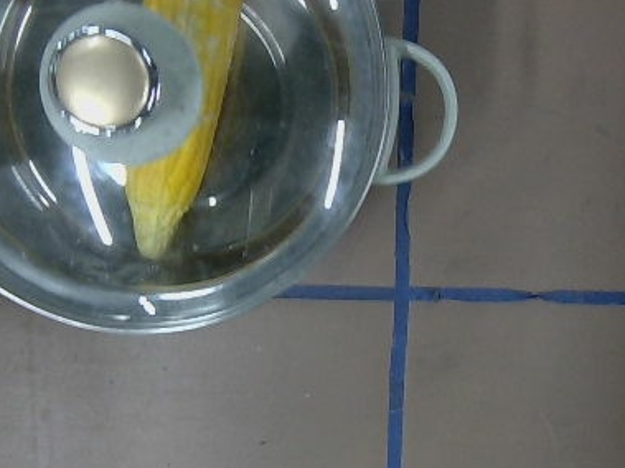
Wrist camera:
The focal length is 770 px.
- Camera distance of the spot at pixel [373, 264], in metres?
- ~0.517 metres
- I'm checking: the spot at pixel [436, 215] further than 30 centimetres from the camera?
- Yes
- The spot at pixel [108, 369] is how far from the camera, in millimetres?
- ~533 millimetres
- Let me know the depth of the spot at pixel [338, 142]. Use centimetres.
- ~39.6 centimetres
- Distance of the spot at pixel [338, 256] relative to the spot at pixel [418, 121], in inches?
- ~4.1 inches
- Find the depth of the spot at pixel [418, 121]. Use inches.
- ~19.9 inches
